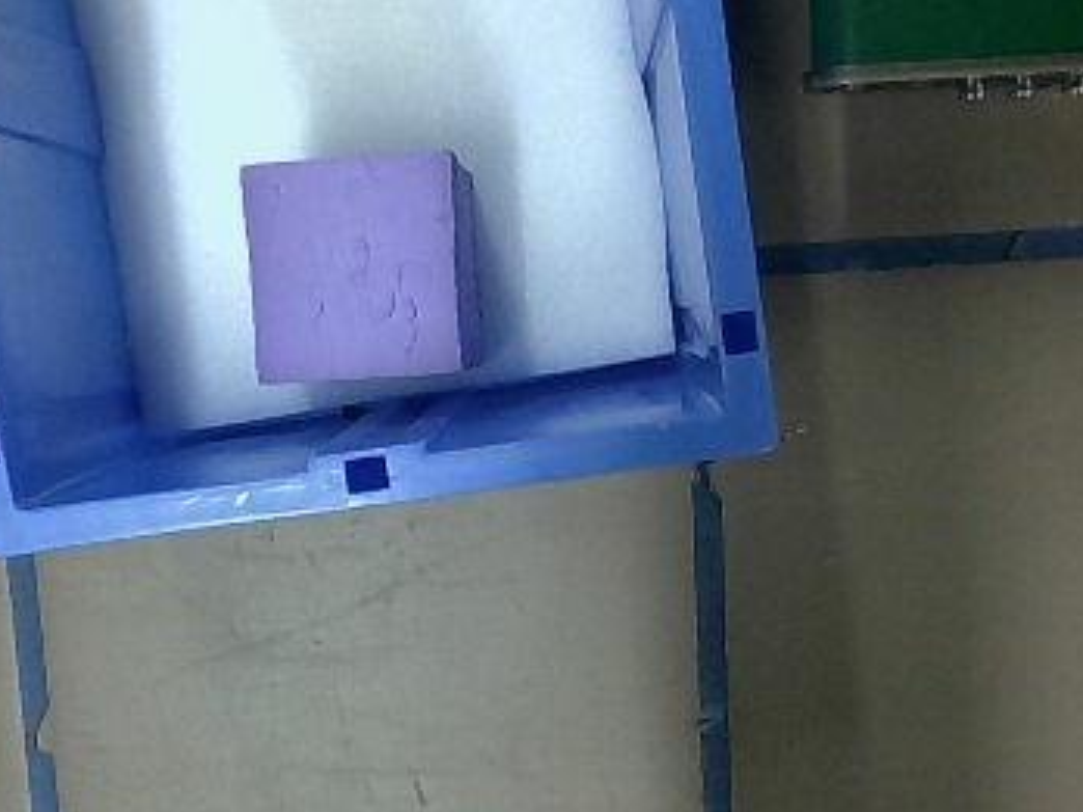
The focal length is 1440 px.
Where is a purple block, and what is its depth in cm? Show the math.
Location: (362, 244)
Opposite edges: (355, 157), (371, 377)
Apparent size = sqrt((371 - 355)**2 + (377 - 157)**2) = 221 px
Actual size ~ 6.0 cm
Distance = focal length * actual size / apparent size = 1440 * 6.0 / 221 = 39.1 cm
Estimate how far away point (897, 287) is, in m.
0.478
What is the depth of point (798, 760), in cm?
50.4
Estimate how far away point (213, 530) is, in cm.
50.3
